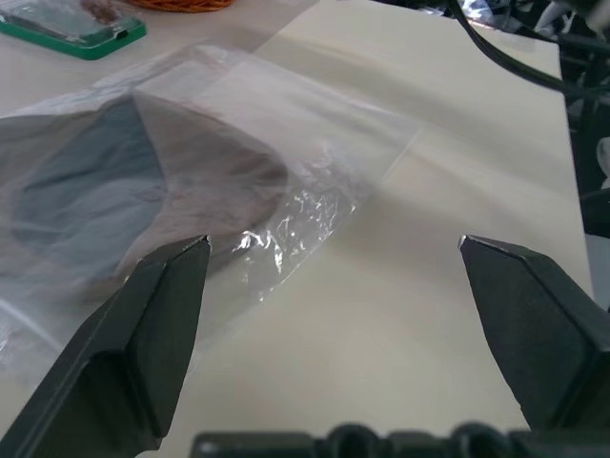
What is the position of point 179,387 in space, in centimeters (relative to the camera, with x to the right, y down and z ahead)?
(-2.5, 3.2, 7.6)

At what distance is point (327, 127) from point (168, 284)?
1.006 ft

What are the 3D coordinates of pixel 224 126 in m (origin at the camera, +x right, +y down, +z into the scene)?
(-0.066, -0.087, 0.315)

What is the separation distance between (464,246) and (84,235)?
207 millimetres

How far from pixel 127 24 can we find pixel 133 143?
10.54 inches

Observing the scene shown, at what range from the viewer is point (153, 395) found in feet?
0.215

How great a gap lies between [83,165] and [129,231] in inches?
2.79

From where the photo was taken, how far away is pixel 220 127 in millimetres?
312

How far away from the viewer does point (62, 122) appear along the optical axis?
0.914 ft

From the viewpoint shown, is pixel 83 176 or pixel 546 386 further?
pixel 83 176

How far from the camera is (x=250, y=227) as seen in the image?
246 mm

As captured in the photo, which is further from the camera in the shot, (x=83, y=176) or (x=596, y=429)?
(x=83, y=176)

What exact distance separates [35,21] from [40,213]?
0.342m

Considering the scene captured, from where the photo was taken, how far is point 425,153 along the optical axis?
34.7cm

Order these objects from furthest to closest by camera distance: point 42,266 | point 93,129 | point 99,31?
point 99,31 → point 93,129 → point 42,266

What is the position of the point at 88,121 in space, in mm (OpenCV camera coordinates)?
(-163, -82, 282)

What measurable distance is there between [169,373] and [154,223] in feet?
0.570

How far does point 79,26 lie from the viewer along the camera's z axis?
0.427 metres

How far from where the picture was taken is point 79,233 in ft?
0.716

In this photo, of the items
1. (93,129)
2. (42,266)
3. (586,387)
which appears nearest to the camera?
(586,387)

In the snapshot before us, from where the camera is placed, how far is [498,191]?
0.323 m

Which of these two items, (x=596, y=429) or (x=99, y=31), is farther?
(x=99, y=31)

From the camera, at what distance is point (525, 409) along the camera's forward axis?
0.242 ft
